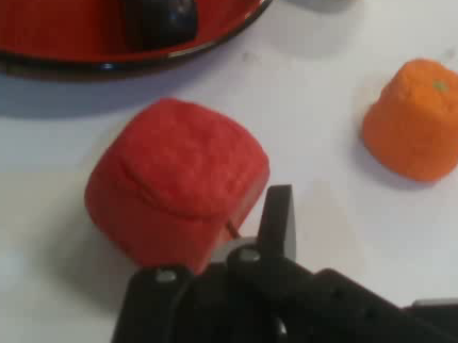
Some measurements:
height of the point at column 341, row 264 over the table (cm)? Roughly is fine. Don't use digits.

Zero centimetres

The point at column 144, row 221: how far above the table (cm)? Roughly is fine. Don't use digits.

Five centimetres

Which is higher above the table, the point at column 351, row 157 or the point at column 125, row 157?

The point at column 125, row 157

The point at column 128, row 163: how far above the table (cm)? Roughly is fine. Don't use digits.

Six centimetres

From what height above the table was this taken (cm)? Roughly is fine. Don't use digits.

Twenty-nine centimetres

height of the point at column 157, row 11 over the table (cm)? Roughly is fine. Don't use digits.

Four centimetres

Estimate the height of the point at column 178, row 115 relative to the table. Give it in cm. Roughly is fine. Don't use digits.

Six centimetres

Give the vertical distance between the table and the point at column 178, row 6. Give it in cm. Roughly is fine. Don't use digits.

Four centimetres

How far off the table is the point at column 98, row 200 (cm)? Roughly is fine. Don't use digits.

Four centimetres

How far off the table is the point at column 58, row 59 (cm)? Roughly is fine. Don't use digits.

Four centimetres

